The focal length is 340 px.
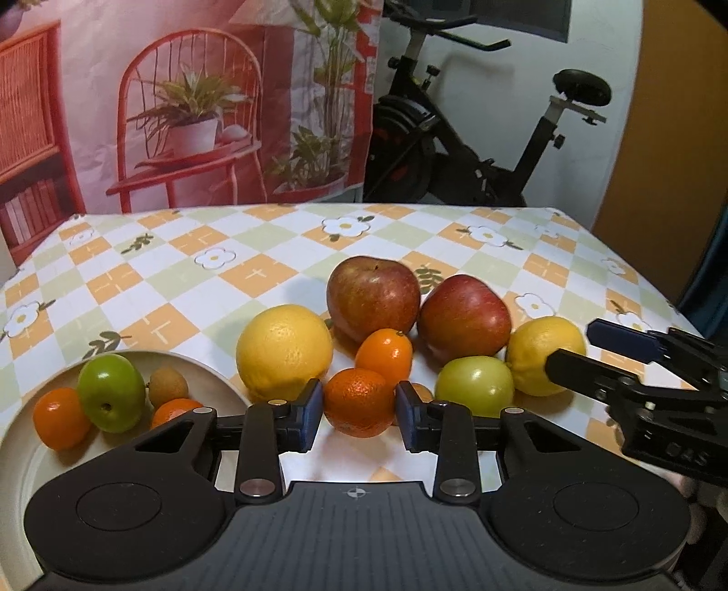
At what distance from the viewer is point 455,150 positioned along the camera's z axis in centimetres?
111.9

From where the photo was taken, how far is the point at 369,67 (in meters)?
1.008

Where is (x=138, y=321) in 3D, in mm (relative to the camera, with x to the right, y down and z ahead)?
(-186, 12, 245)

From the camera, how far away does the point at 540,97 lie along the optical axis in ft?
3.310

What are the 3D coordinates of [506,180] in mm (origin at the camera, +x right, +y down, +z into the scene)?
(524, -447, 1061)

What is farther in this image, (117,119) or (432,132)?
(432,132)

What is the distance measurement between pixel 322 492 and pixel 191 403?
0.133 metres

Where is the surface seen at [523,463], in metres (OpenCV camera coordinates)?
(0.038, 0.035, 0.065)

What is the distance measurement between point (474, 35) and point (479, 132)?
46.0cm

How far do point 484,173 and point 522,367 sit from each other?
917 millimetres

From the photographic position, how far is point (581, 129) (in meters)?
0.969

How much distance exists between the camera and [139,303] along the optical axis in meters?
0.263

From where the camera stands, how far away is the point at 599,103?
70.9cm

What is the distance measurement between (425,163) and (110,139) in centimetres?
107.7

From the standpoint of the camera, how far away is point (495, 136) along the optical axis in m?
1.214

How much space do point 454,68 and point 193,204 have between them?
121.3cm

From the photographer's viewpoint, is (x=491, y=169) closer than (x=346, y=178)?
Yes

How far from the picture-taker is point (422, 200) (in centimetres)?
135.8

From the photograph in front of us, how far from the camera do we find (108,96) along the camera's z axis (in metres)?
0.465

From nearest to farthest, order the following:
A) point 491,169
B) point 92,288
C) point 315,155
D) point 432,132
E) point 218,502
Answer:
point 218,502 → point 92,288 → point 491,169 → point 315,155 → point 432,132

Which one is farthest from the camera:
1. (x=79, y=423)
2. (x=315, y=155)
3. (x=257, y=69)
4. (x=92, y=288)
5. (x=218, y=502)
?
(x=315, y=155)

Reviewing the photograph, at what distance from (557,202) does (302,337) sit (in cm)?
138.8

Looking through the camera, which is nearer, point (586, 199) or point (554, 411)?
point (554, 411)
